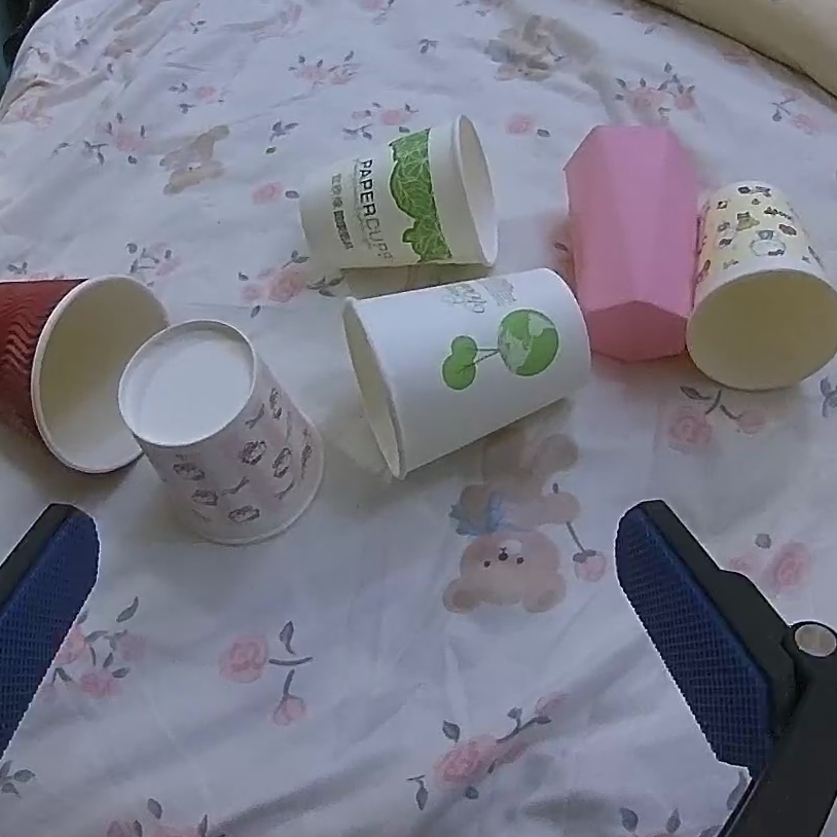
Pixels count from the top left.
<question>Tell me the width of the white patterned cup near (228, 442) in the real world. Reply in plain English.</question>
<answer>The real-world width of the white patterned cup near (228, 442) is close to 57 millimetres.</answer>
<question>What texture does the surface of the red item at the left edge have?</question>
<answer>Wavy ridges</answer>
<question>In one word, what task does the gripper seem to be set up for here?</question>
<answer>Grasping</answer>
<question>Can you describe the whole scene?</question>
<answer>Several paper cups with different designs lie or stand on a pale fabric, along with a pink faceted object. The two dark jaws of an open gripper reach in from the lower left and right, with nothing between them being held.</answer>
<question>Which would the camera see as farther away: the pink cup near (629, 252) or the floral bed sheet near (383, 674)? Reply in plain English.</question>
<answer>Of the pair the pink cup near (629, 252) and the floral bed sheet near (383, 674), the one farther out is the pink cup.</answer>
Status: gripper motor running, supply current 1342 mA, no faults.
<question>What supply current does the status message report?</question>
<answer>1342 mA</answer>
